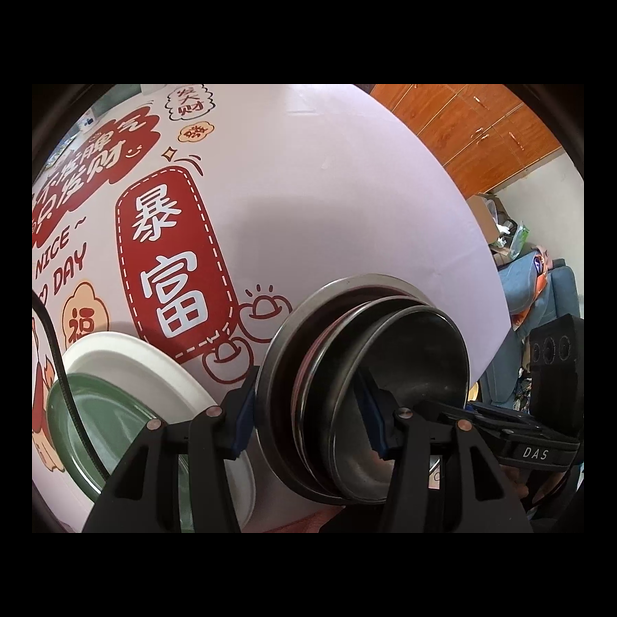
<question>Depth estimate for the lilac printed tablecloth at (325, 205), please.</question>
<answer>~189 millimetres</answer>
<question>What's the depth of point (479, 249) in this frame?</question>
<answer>~257 millimetres</answer>
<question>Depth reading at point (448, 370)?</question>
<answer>~120 millimetres</answer>
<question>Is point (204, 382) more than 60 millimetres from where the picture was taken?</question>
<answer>yes</answer>
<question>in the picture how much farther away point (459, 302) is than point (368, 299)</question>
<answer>~101 millimetres</answer>
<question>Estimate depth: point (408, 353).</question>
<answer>~126 millimetres</answer>
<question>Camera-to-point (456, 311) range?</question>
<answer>~217 millimetres</answer>
